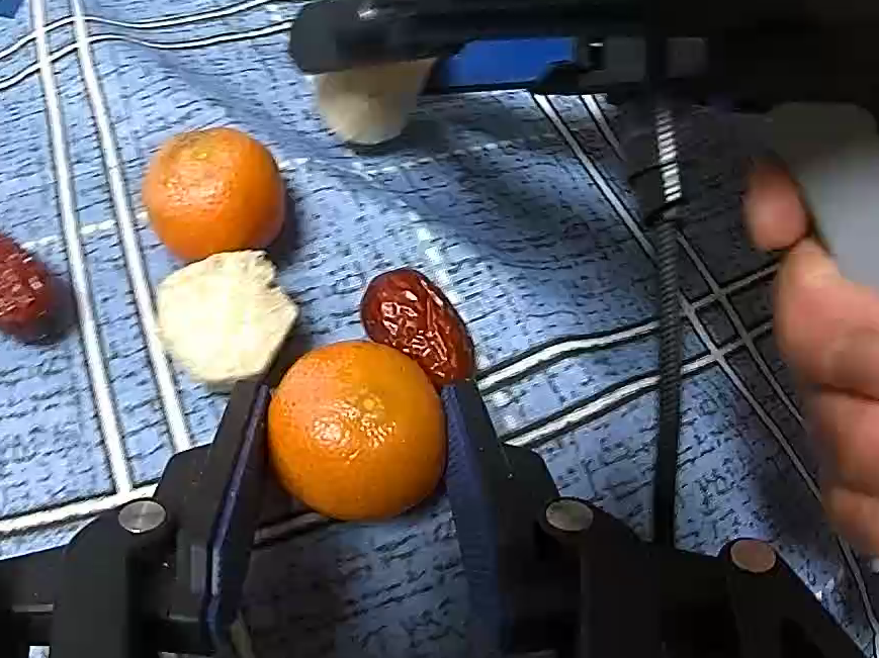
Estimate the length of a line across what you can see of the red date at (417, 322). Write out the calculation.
True size: about 3.0 cm
Endpoints: (368, 284), (474, 367)
Size in pixels = sqrt((474 - 368)^2 + (367 - 284)^2) = 135 px
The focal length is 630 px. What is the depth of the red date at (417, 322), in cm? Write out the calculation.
Distance = focal length * true size / size in pixels = 630 * 3.0 / 135 = 14.0 cm
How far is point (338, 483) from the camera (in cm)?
10.3
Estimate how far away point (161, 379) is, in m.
0.134
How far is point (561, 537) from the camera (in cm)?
7.3
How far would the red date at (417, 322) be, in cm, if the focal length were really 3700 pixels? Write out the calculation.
Distance = focal length * true size / size in pixels = 3700 * 3.0 / 135 = 82.2 cm
